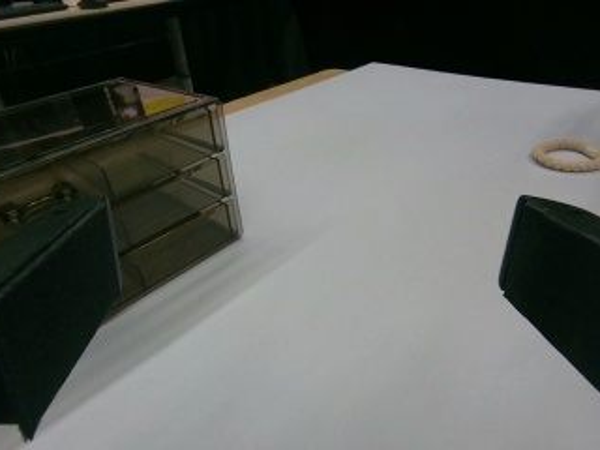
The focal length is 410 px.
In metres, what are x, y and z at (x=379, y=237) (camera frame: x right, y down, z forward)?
(0.057, 0.009, 0.294)

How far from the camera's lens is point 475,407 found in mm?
184

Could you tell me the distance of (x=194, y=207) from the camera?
0.262 metres

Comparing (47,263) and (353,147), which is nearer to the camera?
(47,263)

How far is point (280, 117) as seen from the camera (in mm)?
525

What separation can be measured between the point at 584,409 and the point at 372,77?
0.567m

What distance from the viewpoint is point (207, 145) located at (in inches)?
9.99

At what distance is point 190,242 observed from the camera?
269mm

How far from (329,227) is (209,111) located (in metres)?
0.122

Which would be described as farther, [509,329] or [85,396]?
[509,329]

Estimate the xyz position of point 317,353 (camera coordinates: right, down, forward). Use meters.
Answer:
(0.009, 0.067, 0.212)

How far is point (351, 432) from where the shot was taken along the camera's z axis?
0.177m

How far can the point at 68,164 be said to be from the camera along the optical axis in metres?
0.196

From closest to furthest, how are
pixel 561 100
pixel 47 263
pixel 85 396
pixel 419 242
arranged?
pixel 47 263
pixel 85 396
pixel 419 242
pixel 561 100

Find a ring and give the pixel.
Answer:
(570,156)

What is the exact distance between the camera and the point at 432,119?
48.0cm

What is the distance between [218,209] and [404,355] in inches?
5.89

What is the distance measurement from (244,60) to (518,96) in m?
1.802
